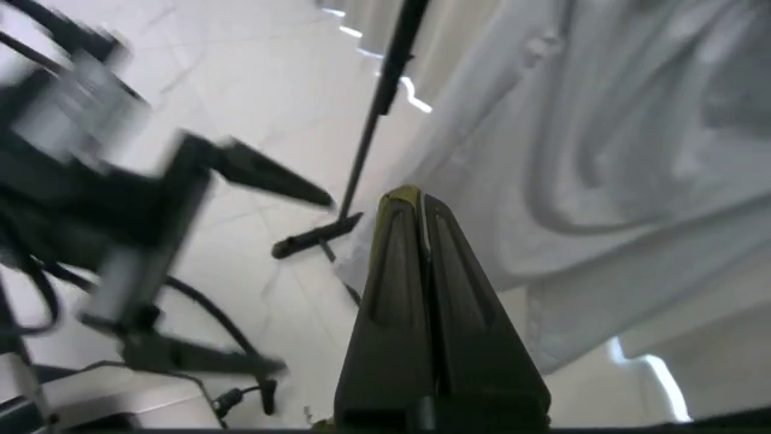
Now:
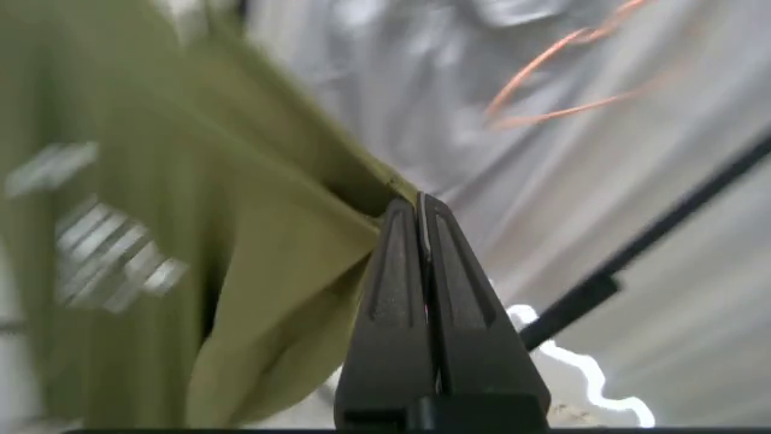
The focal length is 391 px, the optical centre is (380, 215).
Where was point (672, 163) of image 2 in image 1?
out of view
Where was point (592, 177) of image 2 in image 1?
out of view
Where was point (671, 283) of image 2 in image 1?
out of view
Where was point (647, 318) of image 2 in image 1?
out of view
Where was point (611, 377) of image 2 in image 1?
out of view
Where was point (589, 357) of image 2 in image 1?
out of view
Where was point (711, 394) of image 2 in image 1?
out of view
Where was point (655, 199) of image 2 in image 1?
out of view
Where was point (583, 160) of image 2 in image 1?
out of view
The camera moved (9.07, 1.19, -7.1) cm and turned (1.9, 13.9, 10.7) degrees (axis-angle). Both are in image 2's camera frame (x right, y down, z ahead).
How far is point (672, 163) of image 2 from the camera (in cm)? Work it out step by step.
Match in image 1: out of view, so can't triangulate
Depth by eye ≈ 88.6 cm
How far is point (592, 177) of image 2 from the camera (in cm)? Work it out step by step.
Match in image 1: out of view, so can't triangulate
Depth by eye ≈ 100.6 cm
